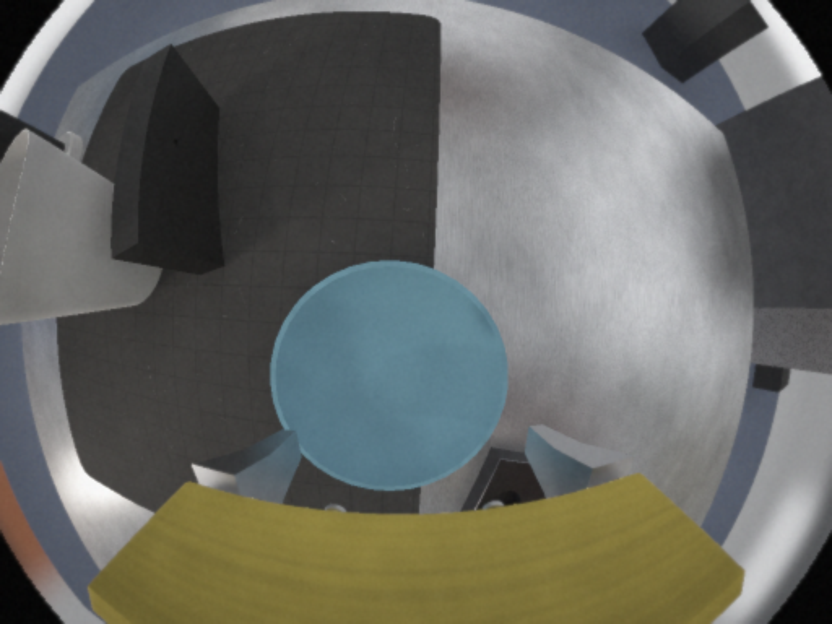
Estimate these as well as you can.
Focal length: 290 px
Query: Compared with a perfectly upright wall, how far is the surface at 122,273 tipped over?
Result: 5°.
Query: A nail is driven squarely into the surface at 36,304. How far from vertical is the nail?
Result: 86°.
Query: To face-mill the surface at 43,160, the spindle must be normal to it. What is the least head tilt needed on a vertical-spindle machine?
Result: 88°.
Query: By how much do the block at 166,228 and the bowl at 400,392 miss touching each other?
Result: 63mm.
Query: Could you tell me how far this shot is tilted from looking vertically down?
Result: 7°.
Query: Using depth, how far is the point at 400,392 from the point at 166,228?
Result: 157mm.
